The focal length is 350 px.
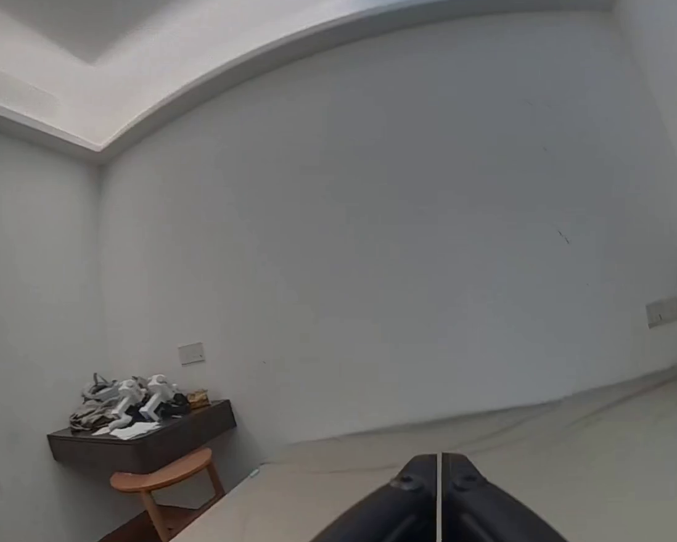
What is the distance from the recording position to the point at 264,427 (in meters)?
1.549

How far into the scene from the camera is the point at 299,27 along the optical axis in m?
1.563

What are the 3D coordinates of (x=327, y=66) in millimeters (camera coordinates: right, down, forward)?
(-113, -1016, 1600)

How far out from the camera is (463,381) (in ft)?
4.136

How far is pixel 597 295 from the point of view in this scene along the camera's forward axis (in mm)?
1104

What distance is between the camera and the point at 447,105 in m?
1.382

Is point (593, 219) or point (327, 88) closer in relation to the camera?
point (593, 219)

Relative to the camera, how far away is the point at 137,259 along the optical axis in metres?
1.914

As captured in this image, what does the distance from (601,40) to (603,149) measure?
670 mm

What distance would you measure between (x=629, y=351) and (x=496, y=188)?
88.0 centimetres

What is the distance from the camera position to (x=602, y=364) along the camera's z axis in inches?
42.11

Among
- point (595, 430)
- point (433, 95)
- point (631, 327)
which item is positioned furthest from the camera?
point (433, 95)

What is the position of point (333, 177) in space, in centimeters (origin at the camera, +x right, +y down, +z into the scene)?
(-3.4, -40.8, 152.0)

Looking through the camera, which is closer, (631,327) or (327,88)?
(631,327)

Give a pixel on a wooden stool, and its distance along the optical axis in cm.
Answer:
[166,485], 97.5 cm

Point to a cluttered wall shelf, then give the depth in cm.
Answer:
[140, 431], 117.4 cm

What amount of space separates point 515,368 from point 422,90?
4.173 ft

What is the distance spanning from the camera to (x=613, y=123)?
112.5 cm

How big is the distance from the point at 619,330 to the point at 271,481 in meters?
1.464
